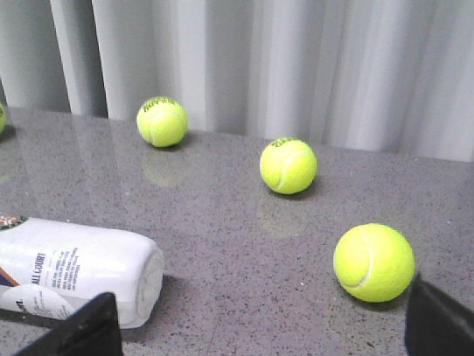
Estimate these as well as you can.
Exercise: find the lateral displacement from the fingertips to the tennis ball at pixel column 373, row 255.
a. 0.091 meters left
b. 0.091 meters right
b. 0.091 meters right
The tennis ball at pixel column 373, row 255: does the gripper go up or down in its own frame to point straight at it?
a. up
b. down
b. down
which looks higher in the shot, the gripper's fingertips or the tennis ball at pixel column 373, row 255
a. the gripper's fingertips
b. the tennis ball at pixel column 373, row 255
b. the tennis ball at pixel column 373, row 255
